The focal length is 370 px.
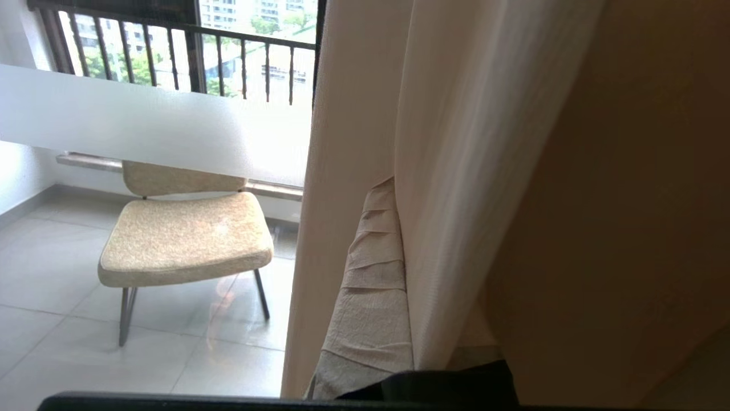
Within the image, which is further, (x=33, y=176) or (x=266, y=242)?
(x=33, y=176)

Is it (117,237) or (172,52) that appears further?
(172,52)

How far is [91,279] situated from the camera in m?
1.717

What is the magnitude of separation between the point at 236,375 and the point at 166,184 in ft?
2.976

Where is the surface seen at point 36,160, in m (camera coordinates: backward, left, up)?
(-2.044, 1.865, 0.280)

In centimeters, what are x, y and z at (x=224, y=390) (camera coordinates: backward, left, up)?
(-137.3, 54.1, -67.0)

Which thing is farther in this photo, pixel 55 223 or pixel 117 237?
pixel 55 223

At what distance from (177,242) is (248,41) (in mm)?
1035

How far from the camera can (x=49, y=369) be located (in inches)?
53.61

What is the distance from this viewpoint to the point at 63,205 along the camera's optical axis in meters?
2.136

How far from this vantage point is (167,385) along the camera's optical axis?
53.41 inches

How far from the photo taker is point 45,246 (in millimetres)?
1864

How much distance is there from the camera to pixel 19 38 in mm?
1794

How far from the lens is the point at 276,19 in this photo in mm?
1767

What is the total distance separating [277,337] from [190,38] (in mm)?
1510

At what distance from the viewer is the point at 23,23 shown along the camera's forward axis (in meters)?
1.765

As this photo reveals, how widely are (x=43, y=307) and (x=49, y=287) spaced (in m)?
0.121

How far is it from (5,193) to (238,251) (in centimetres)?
149.4

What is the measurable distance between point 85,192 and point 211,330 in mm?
1392

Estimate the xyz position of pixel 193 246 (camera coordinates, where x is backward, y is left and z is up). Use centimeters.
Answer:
(-143.1, 68.7, -14.0)

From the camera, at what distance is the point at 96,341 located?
1468 millimetres
